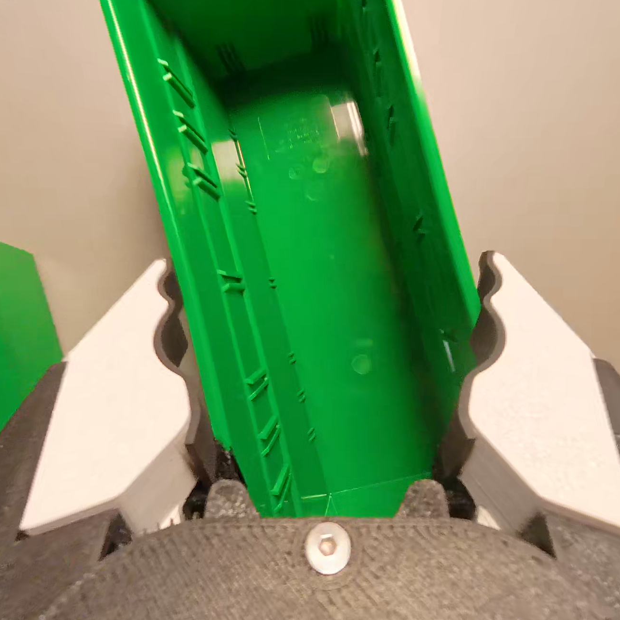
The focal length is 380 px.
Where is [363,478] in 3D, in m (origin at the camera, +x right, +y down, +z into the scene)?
(0.030, 0.091, 0.214)

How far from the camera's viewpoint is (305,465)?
0.194 metres

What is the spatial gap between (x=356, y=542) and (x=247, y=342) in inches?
4.42

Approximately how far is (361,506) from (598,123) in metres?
0.281

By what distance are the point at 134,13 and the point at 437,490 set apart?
0.180 metres

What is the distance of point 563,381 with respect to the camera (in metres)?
0.077

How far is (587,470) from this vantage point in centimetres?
6.3

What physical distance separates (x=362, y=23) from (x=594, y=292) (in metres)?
0.214

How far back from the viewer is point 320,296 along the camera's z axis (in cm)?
21.3

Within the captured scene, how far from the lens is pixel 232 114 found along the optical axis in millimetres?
215

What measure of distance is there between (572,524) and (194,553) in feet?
0.176

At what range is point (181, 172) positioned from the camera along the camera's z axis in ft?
0.454

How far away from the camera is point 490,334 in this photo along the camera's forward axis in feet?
0.305

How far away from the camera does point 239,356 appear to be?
0.148m

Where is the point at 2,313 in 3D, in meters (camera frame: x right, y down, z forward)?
(-0.143, 0.001, 0.187)

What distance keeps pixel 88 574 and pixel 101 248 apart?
0.708ft

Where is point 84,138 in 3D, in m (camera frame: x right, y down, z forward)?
(-0.135, -0.103, 0.232)

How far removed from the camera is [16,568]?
0.184 feet
